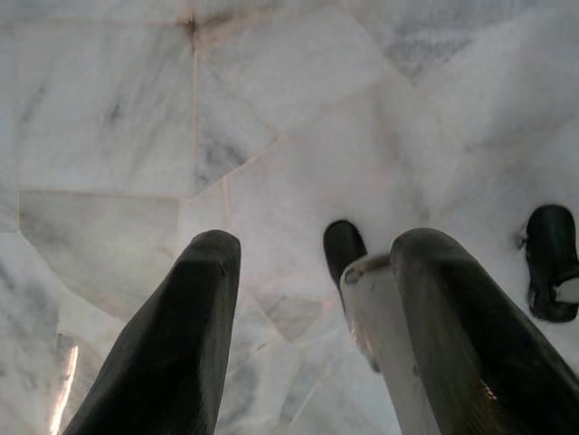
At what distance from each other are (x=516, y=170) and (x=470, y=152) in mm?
79

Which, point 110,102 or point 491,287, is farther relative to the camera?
point 110,102

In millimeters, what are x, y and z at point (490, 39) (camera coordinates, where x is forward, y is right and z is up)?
(596, 325, 288)

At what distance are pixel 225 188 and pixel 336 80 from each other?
272mm

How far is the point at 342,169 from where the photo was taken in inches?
25.18

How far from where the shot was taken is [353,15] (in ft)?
2.025

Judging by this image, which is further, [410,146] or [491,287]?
[410,146]

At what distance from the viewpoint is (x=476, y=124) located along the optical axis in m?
0.610

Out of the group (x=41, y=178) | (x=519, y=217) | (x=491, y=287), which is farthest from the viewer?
(x=41, y=178)

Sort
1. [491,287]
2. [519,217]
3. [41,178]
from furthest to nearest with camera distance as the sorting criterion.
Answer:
[41,178] → [519,217] → [491,287]

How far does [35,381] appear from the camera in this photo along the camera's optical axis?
0.765 m

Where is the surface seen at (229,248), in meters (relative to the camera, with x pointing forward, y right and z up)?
(0.087, -0.015, -0.008)

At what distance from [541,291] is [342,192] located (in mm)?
363

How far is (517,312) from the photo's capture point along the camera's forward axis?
0.064m

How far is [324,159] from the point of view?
64.2cm

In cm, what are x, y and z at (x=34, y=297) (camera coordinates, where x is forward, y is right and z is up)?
(74.3, -52.3, -16.6)

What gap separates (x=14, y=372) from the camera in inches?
30.25

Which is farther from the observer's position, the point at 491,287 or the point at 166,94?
the point at 166,94

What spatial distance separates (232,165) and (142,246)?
0.236m

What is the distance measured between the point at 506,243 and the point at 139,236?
655 millimetres

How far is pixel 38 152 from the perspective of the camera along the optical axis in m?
0.714

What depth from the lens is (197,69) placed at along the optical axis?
0.659 metres

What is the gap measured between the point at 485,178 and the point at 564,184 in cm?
12.3
